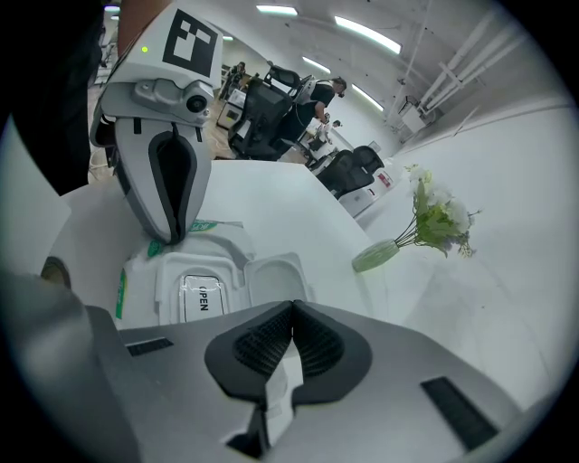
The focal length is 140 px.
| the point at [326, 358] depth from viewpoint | 58 mm |
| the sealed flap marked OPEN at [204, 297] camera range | 85 mm |
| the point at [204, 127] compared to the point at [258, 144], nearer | the point at [204, 127] |
